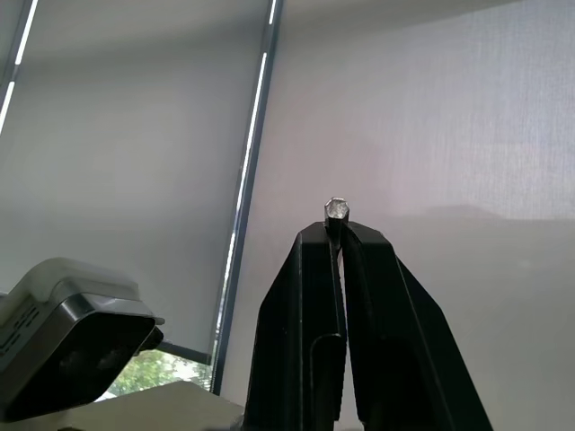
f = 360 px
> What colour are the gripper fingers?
Black
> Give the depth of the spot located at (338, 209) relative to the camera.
Around 98 millimeters.
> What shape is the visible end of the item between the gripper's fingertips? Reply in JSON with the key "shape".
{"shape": "roundish"}
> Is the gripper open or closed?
Nearly closed, on a small object
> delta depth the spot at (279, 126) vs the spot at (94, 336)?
Around 652 millimeters.
